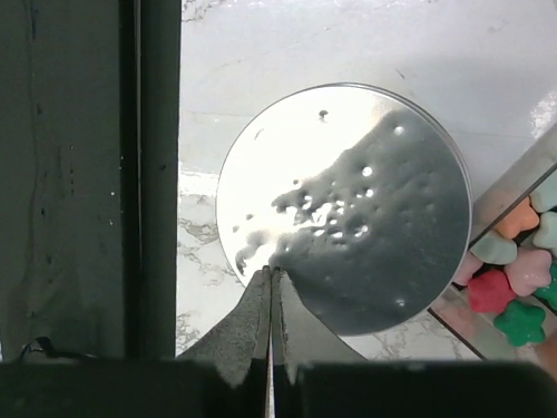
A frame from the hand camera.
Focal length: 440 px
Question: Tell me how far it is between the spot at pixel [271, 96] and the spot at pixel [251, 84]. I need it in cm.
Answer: 1.4 centimetres

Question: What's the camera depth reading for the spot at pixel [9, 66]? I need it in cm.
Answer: 28.4 centimetres

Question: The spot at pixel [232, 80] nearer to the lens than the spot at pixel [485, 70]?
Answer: no

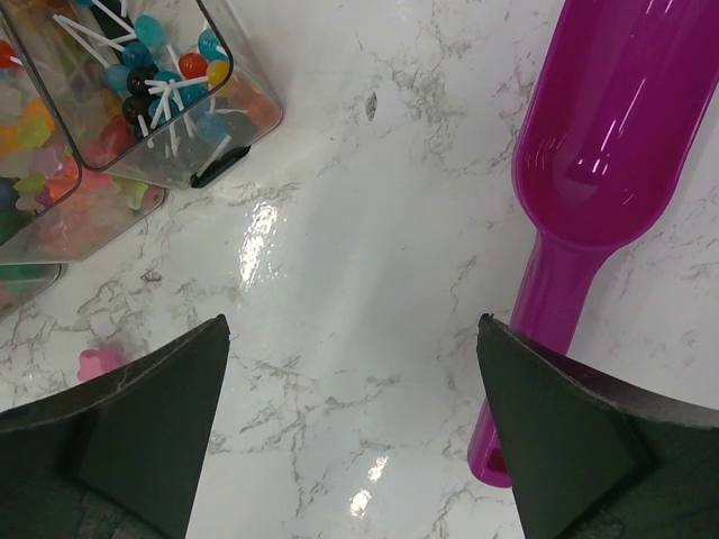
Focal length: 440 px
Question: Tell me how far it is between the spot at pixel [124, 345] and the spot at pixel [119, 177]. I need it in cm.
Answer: 10.5 centimetres

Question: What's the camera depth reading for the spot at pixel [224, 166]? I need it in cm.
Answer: 23.1 centimetres

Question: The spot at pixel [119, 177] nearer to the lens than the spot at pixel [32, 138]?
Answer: yes

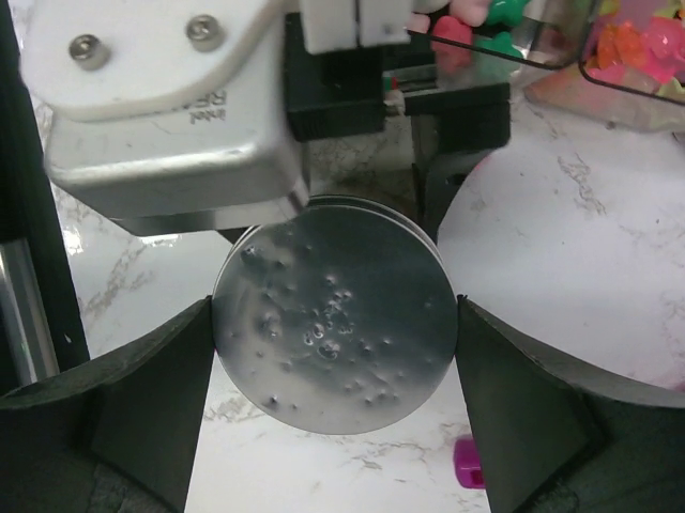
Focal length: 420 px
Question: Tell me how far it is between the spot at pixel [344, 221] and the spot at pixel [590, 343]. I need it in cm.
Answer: 18.7 centimetres

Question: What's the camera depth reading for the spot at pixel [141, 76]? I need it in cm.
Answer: 6.8 centimetres

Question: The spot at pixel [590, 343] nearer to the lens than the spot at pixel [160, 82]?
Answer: no

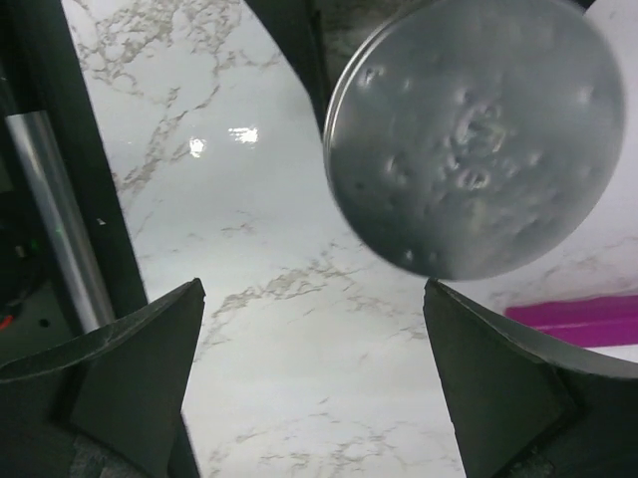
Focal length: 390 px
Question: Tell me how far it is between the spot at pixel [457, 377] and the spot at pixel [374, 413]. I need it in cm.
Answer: 18.3 centimetres

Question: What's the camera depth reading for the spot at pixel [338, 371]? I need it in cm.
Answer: 26.6 centimetres

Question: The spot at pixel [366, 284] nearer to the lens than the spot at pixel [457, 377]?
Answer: no

